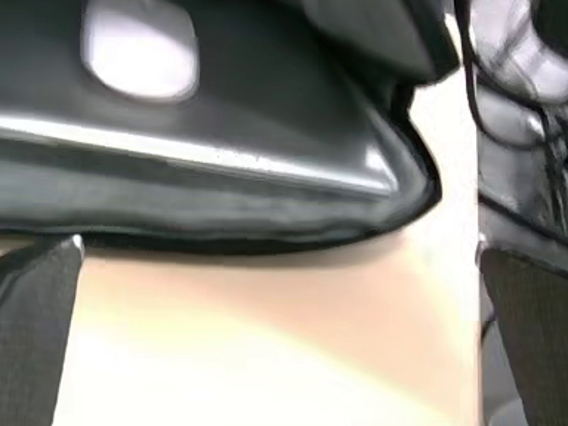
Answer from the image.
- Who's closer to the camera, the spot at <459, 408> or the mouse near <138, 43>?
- the spot at <459, 408>
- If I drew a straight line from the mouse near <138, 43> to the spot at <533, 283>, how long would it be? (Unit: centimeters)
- 24.0cm
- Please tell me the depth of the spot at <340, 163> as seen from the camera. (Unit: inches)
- 11.8in
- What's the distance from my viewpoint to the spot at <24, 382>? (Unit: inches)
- 2.8in
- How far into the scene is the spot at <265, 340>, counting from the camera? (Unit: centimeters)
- 23.2cm
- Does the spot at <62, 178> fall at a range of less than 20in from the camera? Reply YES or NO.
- YES
